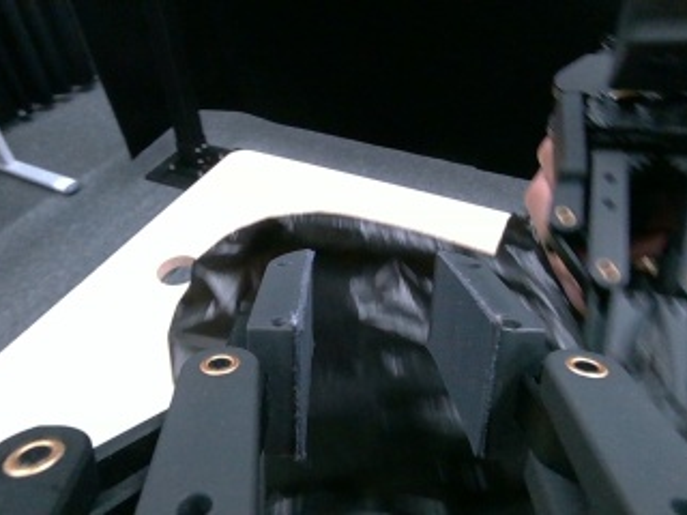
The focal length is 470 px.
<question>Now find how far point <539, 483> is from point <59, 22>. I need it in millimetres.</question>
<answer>Roughly 2588 millimetres.</answer>
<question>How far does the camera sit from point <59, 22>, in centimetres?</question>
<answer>Roughly 202.2 centimetres.</answer>
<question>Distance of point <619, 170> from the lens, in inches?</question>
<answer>Roughly 6.4 inches.</answer>
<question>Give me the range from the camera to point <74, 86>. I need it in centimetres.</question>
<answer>Roughly 220.0 centimetres.</answer>
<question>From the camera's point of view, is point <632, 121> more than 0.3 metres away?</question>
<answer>No.</answer>
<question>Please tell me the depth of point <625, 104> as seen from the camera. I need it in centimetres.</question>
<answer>Roughly 16.6 centimetres.</answer>
